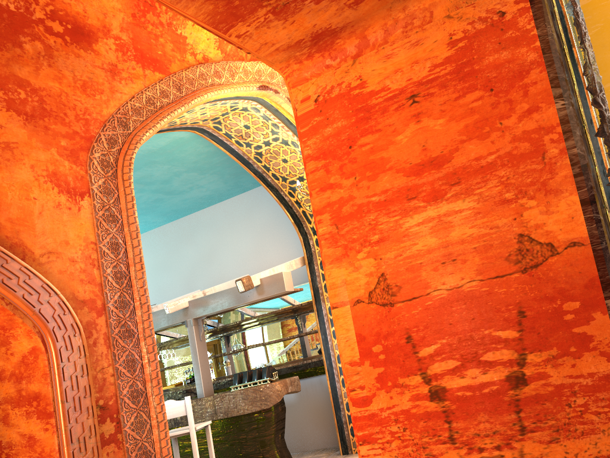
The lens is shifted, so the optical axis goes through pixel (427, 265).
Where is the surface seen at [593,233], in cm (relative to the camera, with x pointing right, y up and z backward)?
(56, 11, -172)

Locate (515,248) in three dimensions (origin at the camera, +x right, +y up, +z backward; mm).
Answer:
(315, 59, -1819)

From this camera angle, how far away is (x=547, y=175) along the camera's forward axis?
1.78m

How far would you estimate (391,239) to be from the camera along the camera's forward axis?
79.4 inches

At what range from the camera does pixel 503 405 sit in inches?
71.7

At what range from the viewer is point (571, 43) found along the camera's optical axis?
17.2ft

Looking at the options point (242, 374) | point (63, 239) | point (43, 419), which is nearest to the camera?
point (43, 419)

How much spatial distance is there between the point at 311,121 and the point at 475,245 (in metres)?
0.93

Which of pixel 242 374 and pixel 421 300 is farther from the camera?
pixel 242 374

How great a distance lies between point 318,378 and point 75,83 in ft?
17.9

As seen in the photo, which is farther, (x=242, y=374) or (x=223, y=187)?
(x=223, y=187)

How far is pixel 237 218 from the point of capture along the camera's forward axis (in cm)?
879

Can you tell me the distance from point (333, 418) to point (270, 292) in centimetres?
250

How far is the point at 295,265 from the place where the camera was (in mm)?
7401

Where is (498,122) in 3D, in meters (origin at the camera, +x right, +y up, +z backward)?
(0.25, 0.52, -1.86)

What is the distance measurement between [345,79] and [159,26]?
325 cm

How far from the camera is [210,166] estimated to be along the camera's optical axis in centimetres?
734

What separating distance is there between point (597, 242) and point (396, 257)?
757mm

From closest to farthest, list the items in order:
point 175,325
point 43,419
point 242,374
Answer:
point 43,419 < point 242,374 < point 175,325

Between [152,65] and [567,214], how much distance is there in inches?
160

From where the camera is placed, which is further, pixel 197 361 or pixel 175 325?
pixel 175 325

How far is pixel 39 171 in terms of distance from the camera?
3223mm

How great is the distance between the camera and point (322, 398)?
800 centimetres
